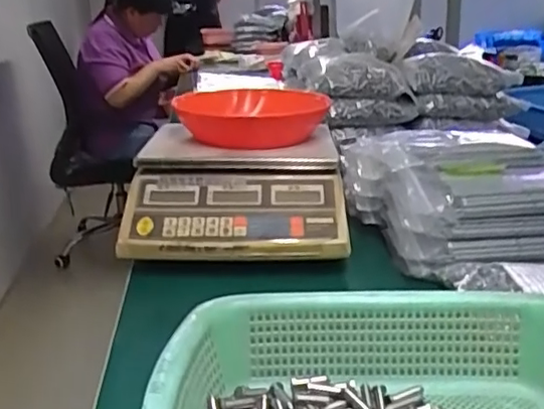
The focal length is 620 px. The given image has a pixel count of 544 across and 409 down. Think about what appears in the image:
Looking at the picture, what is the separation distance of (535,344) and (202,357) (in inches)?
9.72

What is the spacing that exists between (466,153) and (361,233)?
0.534 feet

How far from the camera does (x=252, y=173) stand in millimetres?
726

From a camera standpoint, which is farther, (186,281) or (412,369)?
(186,281)

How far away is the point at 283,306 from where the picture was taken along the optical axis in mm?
474

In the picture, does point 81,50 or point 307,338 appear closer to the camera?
point 307,338

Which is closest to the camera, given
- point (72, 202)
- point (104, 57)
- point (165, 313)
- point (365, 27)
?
point (165, 313)

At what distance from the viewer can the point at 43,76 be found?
1.872m

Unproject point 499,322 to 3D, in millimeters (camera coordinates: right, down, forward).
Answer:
(172, 89, 467)

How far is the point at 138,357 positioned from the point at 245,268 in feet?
0.550

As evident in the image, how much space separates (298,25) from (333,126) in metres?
0.868

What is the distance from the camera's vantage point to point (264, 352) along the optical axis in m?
0.482

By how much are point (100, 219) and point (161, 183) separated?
68.46 inches

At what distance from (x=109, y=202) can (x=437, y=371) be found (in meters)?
1.952

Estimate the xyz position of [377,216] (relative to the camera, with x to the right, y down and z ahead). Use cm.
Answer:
(13.2, 1.4, 77.2)

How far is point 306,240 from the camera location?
67.9 cm

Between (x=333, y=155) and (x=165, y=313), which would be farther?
(x=333, y=155)

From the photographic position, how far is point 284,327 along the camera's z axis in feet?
1.560

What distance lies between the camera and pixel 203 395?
43.4 cm

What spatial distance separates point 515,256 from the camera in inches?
26.42

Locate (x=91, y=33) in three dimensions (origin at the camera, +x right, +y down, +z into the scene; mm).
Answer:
(-567, -534, 1947)

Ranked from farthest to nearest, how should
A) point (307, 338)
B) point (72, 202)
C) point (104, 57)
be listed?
1. point (72, 202)
2. point (104, 57)
3. point (307, 338)

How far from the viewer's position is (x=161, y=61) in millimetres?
1984
